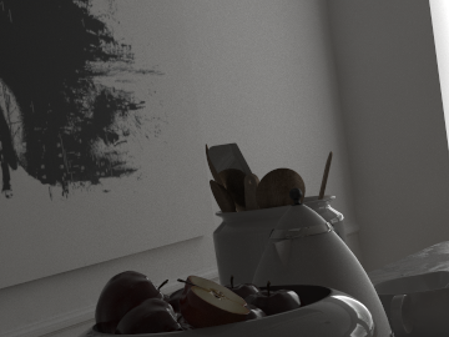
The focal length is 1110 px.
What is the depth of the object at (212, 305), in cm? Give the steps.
Opposite edges: (181, 310), (251, 310)
Real size: about 5.6 cm
Size in pixels = 251 - 181 = 70 px
Depth = focal length * real size / size in pixels = 1110 * 5.6 / 70 = 88.8 cm
